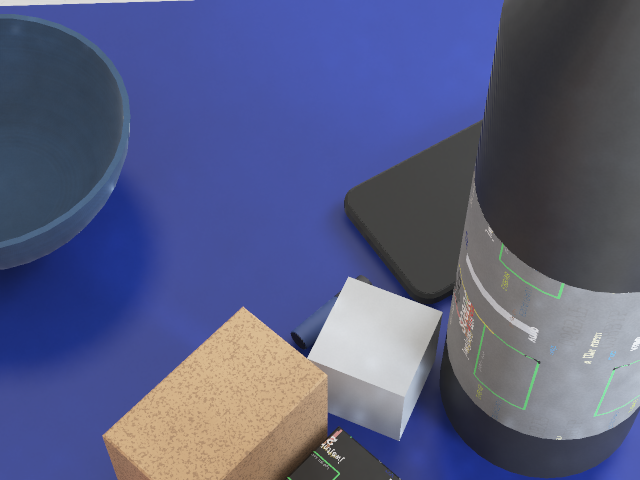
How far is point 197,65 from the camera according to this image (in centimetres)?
66.3

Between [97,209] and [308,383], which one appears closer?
[308,383]

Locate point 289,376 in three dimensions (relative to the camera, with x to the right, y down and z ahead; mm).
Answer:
(-12, 53, 485)

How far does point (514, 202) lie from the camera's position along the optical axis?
0.40m

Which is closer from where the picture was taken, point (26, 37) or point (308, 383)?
point (308, 383)

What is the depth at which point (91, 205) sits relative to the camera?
551 mm

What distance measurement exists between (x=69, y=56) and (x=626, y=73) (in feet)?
1.14

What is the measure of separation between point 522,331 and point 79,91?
27.8cm

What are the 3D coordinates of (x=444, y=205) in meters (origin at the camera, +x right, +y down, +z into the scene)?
(0.060, -0.017, 0.604)

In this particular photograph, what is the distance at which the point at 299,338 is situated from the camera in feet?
1.85

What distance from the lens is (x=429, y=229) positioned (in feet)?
1.96

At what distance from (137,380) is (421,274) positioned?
5.47 inches

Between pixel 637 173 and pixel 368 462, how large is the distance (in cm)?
20.4

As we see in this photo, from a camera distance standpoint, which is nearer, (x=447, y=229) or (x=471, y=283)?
(x=471, y=283)

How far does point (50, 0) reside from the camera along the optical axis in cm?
152.5

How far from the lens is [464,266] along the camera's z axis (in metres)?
0.47

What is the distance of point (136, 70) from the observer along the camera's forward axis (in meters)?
0.66
